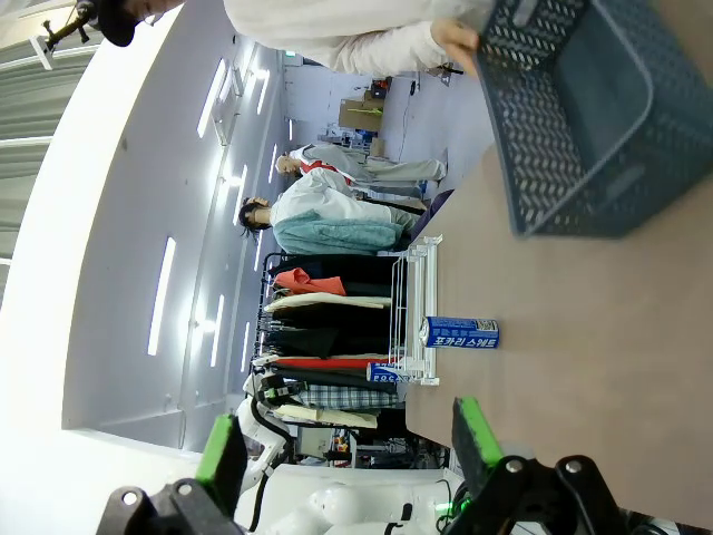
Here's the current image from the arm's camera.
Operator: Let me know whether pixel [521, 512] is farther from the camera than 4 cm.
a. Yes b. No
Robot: a
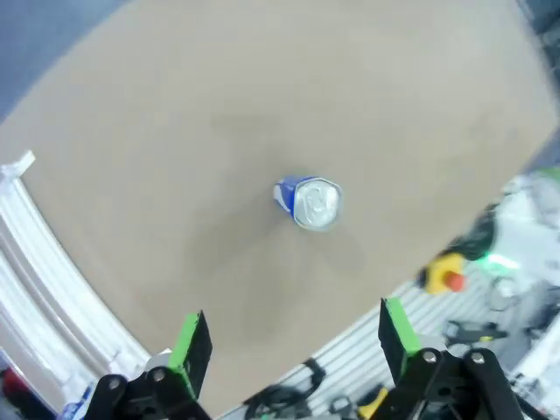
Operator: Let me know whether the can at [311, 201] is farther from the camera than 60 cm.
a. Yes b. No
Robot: b
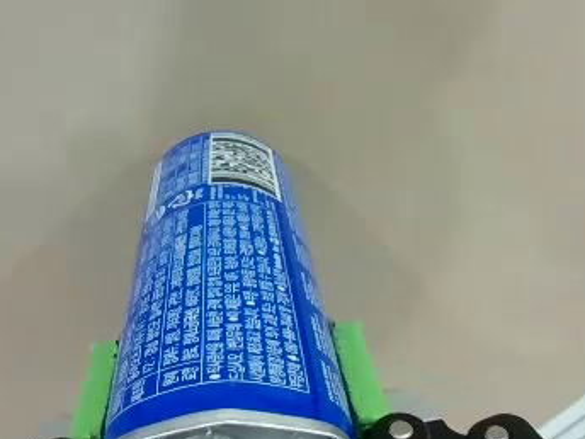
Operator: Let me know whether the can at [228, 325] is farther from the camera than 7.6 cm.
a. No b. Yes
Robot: b
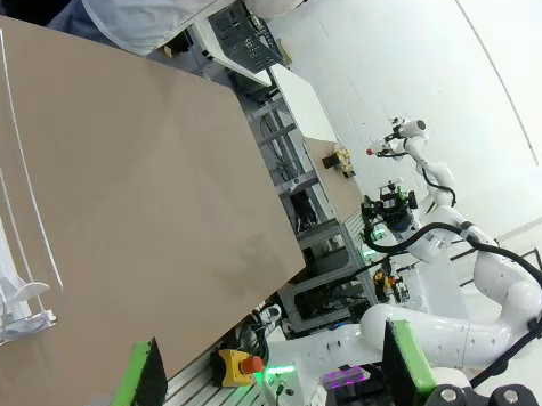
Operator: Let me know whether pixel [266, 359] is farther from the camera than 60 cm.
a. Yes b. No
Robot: a
